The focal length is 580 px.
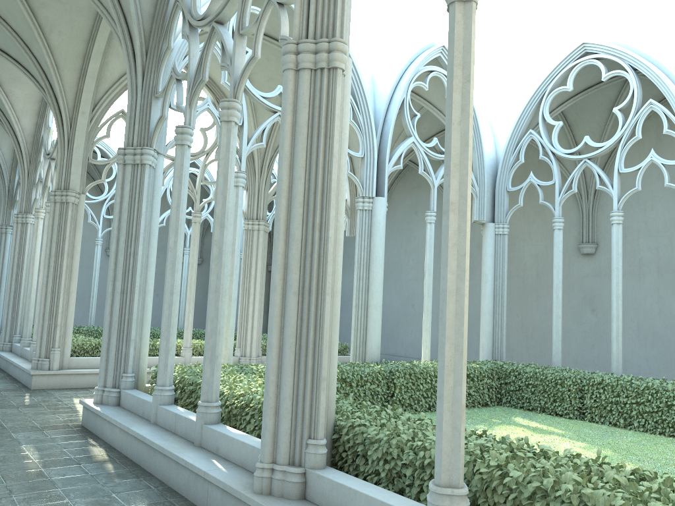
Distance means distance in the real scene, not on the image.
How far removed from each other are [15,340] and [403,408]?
36.1ft

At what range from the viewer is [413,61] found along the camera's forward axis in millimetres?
12475

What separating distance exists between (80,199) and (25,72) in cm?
317

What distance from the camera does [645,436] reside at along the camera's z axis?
369 inches

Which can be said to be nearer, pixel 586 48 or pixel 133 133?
pixel 133 133

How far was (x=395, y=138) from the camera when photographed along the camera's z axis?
1682 centimetres

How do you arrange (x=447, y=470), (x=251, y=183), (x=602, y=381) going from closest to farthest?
(x=447, y=470), (x=602, y=381), (x=251, y=183)

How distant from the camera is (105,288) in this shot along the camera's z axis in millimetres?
25008

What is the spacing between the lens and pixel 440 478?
3.45 meters

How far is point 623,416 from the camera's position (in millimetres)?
9976

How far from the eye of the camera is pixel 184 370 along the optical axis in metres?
7.91

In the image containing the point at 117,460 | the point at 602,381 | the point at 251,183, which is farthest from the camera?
the point at 251,183

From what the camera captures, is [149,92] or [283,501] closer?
[283,501]

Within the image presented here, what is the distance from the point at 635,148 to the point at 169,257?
13364mm

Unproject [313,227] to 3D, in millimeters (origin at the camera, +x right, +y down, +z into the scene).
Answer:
(-196, -207, 4772)

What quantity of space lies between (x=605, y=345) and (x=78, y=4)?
48.8 feet

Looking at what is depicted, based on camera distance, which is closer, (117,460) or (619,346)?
(117,460)

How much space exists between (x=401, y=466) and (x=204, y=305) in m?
24.4

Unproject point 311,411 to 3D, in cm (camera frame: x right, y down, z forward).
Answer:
(-21, 125, 461)

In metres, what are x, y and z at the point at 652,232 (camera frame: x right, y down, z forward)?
(8.09, -0.53, 15.03)

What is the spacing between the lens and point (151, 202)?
8.72m

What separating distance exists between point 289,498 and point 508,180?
1082 cm

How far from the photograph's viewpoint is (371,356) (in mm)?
10984
